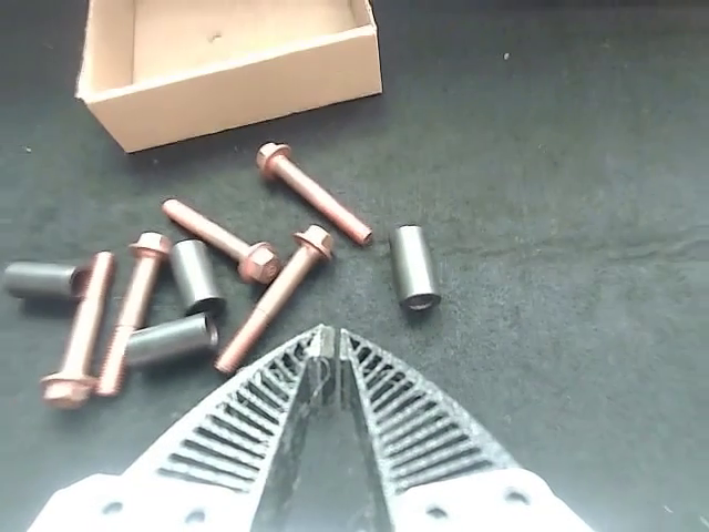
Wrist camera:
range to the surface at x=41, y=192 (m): 0.30
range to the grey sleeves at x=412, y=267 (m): 0.22
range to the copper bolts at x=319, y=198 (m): 0.25
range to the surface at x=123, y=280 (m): 0.26
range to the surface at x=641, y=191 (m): 0.24
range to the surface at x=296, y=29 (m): 0.33
